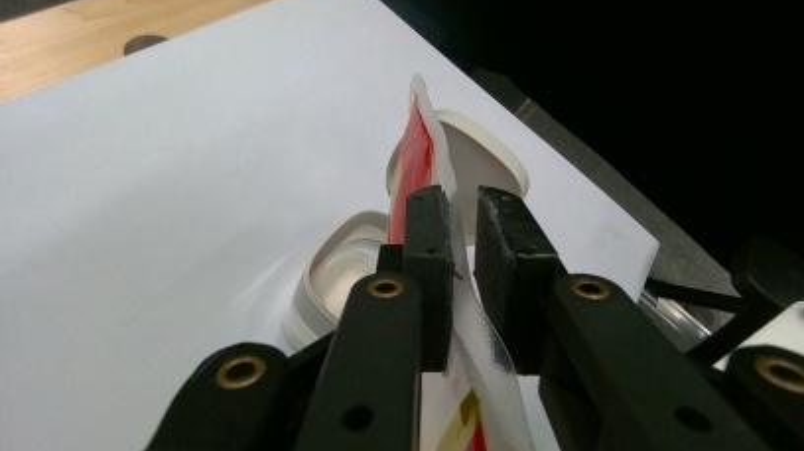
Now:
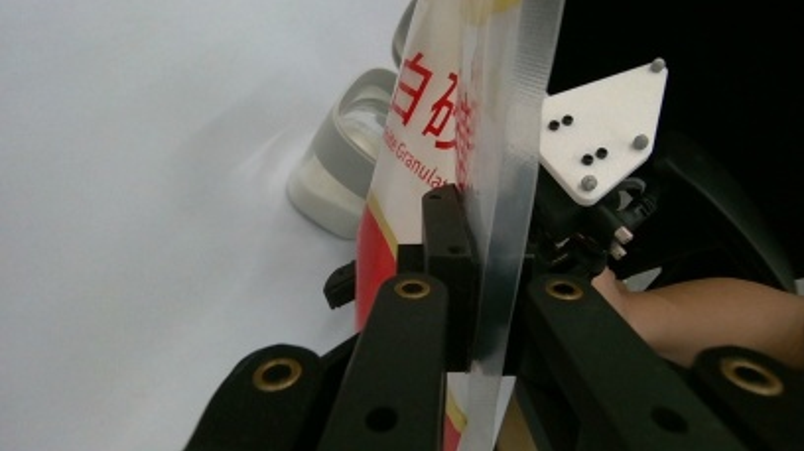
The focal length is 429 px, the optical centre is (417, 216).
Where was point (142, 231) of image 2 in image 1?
[124, 374]
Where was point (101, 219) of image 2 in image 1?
[85, 362]
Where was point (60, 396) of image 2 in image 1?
out of view
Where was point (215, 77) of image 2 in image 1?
[227, 201]
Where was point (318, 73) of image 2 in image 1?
[335, 188]
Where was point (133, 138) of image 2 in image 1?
[133, 272]
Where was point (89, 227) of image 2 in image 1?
[71, 372]
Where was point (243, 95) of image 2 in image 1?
[253, 218]
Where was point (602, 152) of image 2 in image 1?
hidden
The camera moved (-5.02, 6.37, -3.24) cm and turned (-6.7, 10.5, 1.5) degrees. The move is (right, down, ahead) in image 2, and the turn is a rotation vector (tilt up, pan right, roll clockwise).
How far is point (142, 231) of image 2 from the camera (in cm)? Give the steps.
Match in image 1: (124, 374)
Lens distortion: small
Without the rotation = (124, 374) rotated by (6.7, -10.5, -1.5) degrees = (11, 349)
Shift in x = 11 - 142 = -131 px
Pixels from centre = 11 - 417 = -406 px
Depth = (focal length · move right - pixels from centre · move ahead) / shift = (429 · (-5.02) - (-406) · (-3.24)) / (-131) = (-2153.58 - 1315.44) / (-131) = -3469.02 / (-131) = 26.5 cm
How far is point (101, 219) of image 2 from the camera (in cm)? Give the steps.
Match in image 1: (85, 362)
Lens distortion: small
Without the rotation = (85, 362) rotated by (6.7, -10.5, -1.5) degrees = (-42, 340)
Shift in x = -42 - 101 = -143 px
Pixels from centre = -42 - 417 = -459 px
Depth = (focal length · move right - pixels from centre · move ahead) / shift = (429 · (-5.02) - (-459) · (-3.24)) / (-143) = (-2153.58 - 1487.16) / (-143) = -3640.74 / (-143) = 25.5 cm
